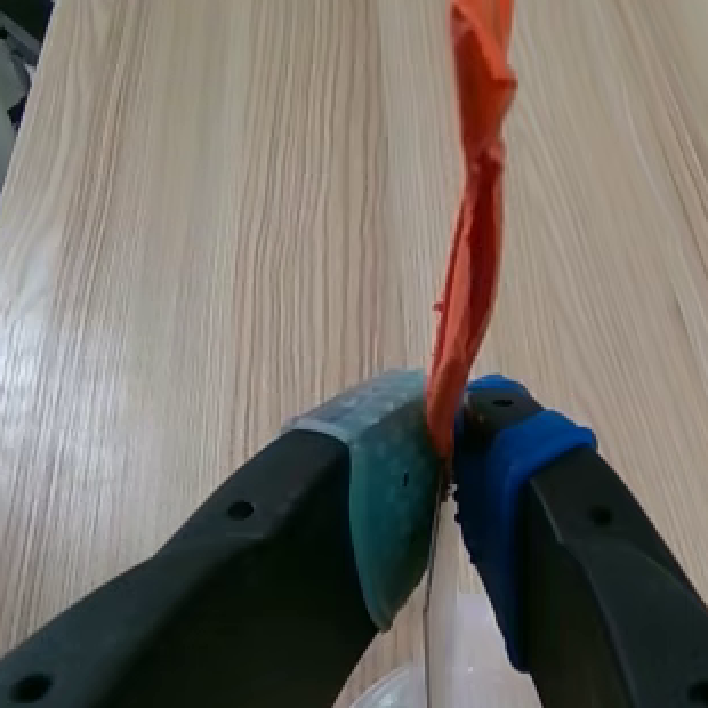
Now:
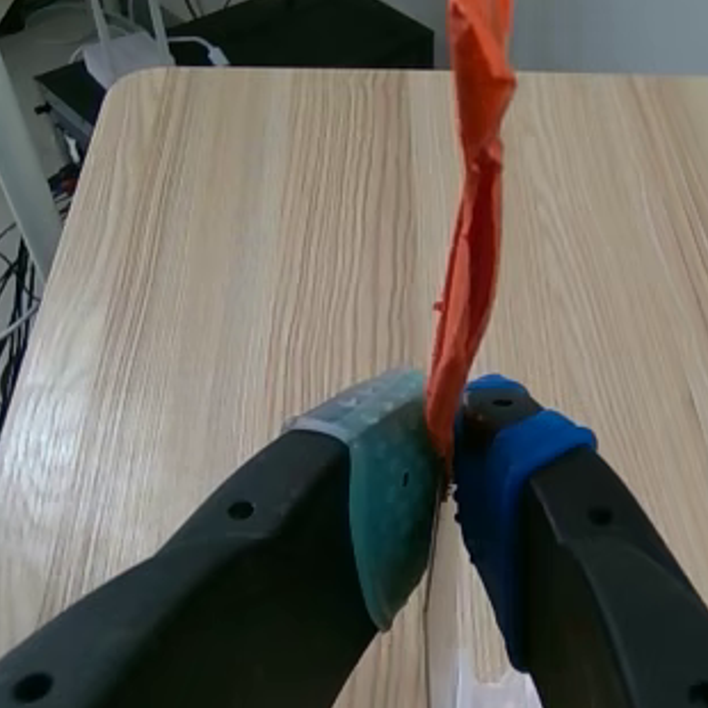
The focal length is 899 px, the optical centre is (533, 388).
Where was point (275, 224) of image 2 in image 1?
[239, 136]
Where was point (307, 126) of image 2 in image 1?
[270, 34]
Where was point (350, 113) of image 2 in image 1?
[315, 19]
